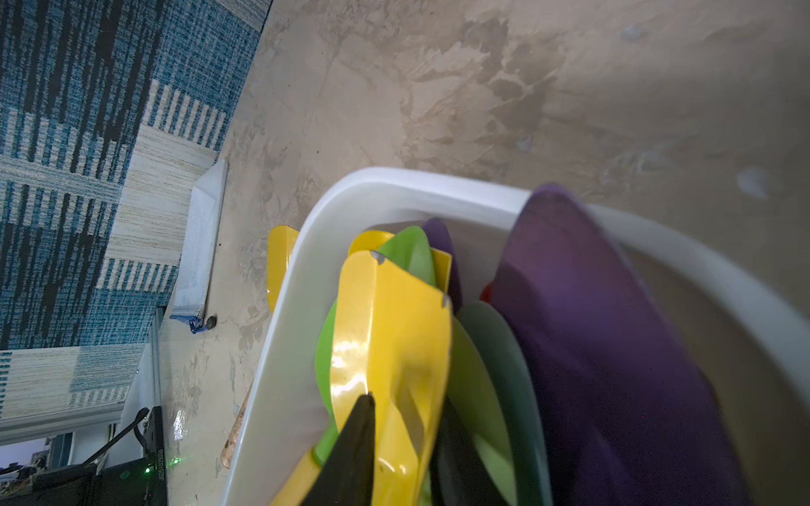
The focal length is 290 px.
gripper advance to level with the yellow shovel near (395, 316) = 2 centimetres
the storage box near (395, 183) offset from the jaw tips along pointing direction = 4 centimetres
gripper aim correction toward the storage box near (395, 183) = 0 centimetres left, 6 centimetres up
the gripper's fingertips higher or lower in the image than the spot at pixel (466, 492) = higher
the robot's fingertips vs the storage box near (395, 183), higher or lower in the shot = lower
